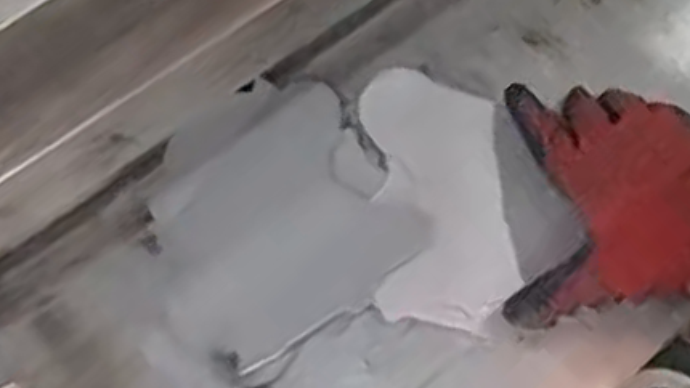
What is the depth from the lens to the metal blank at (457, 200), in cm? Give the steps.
Edge pixels: (468, 92), (468, 333)
Actual span parallel to the image plane ≈ 13.6 cm
Span in the image = 333 - 92 = 241 px
Focal length ≈ 990 px
Depth = focal length × actual span / span in the image = 990 × 13.6 / 241 = 55.9 cm
